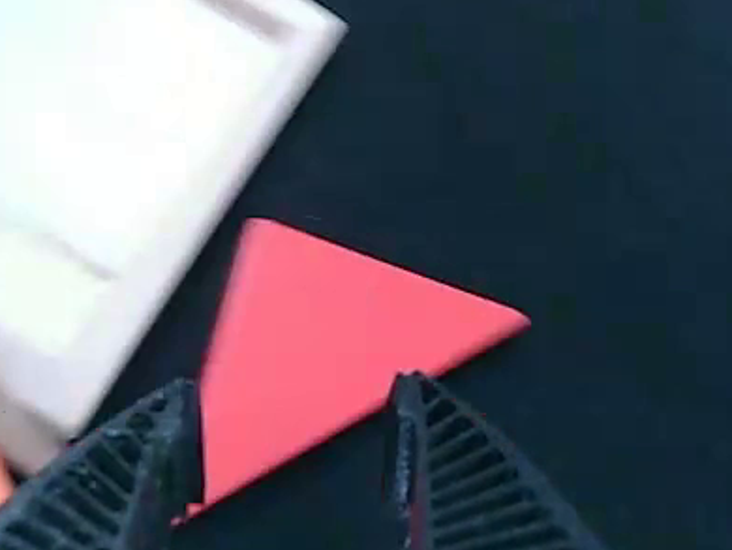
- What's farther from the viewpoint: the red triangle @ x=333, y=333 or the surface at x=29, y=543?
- the red triangle @ x=333, y=333
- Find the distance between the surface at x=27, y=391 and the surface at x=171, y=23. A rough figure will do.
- 4 in
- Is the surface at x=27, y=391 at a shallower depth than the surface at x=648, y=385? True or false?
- true
